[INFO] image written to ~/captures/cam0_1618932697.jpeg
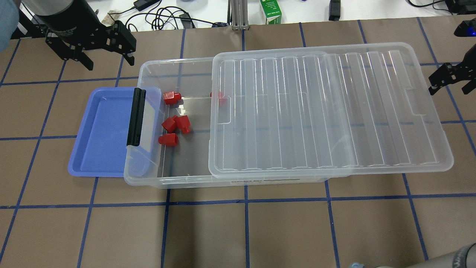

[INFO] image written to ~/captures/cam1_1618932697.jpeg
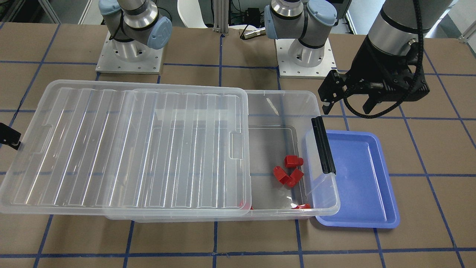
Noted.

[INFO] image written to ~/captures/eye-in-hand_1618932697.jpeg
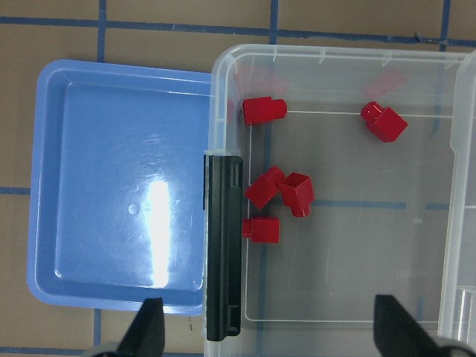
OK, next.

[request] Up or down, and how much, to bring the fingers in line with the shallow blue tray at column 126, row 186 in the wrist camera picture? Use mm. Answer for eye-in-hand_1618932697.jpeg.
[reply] 10 mm up
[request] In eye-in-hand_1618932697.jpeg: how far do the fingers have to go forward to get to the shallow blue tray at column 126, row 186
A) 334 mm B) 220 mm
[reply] A)
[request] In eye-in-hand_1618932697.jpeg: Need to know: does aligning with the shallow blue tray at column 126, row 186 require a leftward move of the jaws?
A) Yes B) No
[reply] A)
